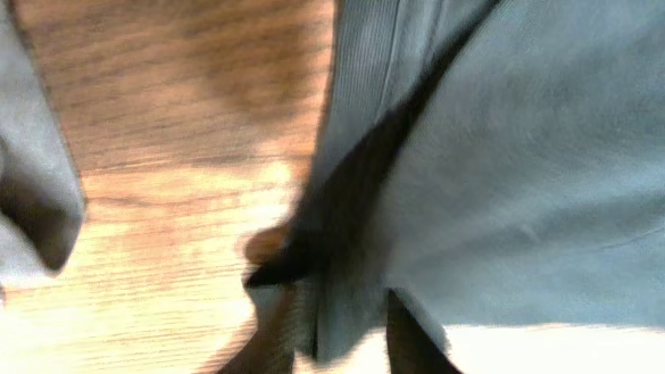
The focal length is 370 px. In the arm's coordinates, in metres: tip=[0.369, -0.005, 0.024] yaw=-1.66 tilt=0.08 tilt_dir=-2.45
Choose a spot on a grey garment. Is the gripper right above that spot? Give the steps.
Grey garment: pixel (31, 197)
Where the gripper would land: (337, 232)
Error right in the image ≈ -0.087 m
Error up in the image ≈ 0.018 m
Image right, in the arm's axes = (cos(yaw), sin(yaw)) = (cos(-1.66), sin(-1.66)) = (-0.089, -0.996)
Image up, in the arm's axes = (-sin(yaw), cos(yaw)) = (0.996, -0.089)
Move = error right * image right + error up * image up = -0.087 * (-0.089, -0.996) + 0.018 * (0.996, -0.089) = (0.026, 0.085) m
Target = tip + move = (0.369, -0.005) + (0.026, 0.085) = (0.395, 0.080) m
Length of the move = sqrt(0.026^2 + 0.085^2) = 0.089 m
Lined up (within 0.02 m)? 0.089 >= 0.02, so no
